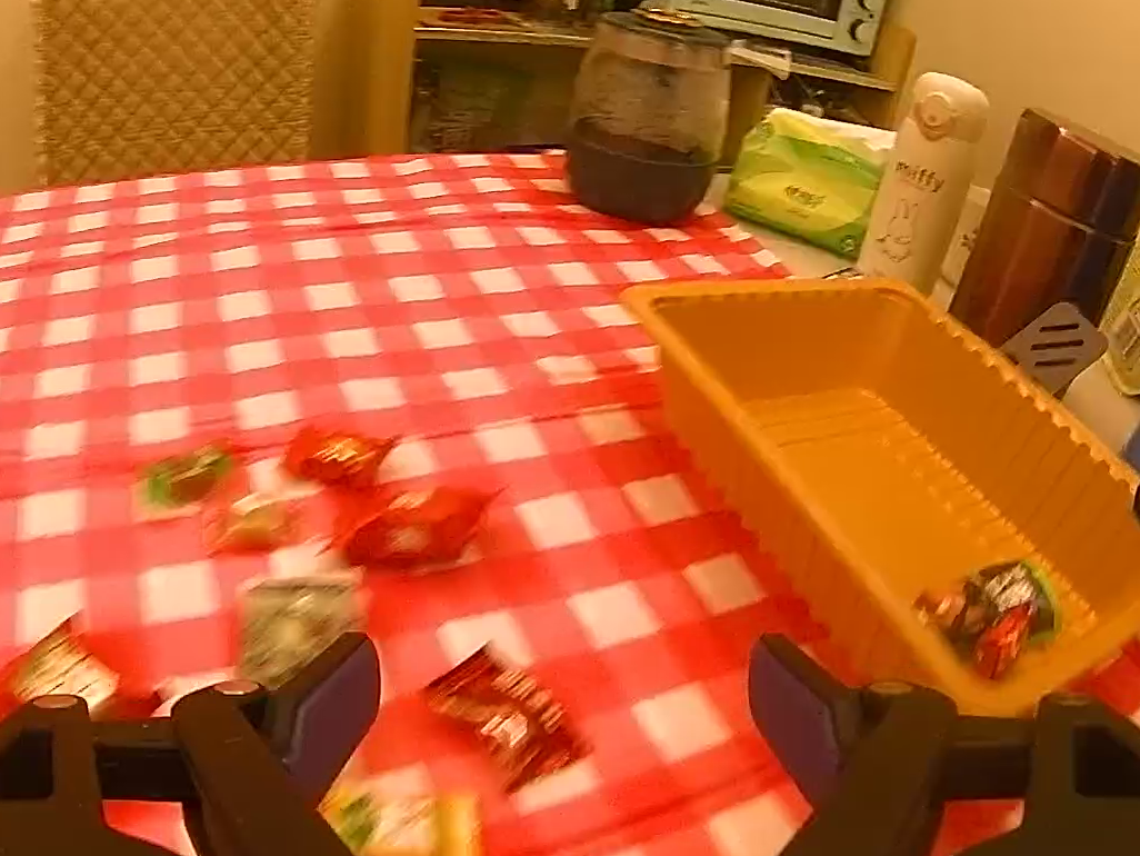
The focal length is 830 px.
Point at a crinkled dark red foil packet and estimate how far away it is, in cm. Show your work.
Location: (518, 718)
Edge pixels: (457, 665), (556, 771)
Apparent size = sqrt((556 - 457)**2 + (771 - 665)**2) = 145 px
Actual size ~ 5.0 cm
Distance = focal length * actual size / apparent size = 830 * 5.0 / 145 = 28.6 cm
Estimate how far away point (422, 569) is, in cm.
33.1
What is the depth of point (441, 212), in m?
0.592
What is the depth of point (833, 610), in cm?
31.6
